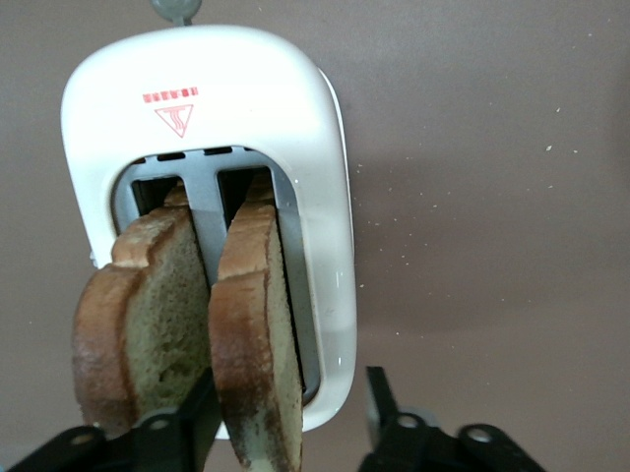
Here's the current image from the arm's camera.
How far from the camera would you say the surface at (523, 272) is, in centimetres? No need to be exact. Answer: 36 cm
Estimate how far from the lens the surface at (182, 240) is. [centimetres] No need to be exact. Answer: 17 cm
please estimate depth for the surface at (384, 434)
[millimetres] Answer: 111 mm
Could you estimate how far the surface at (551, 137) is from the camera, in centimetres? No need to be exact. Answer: 31 cm
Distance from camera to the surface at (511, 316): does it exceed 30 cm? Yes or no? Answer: yes
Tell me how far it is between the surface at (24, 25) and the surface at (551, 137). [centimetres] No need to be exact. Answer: 44 cm
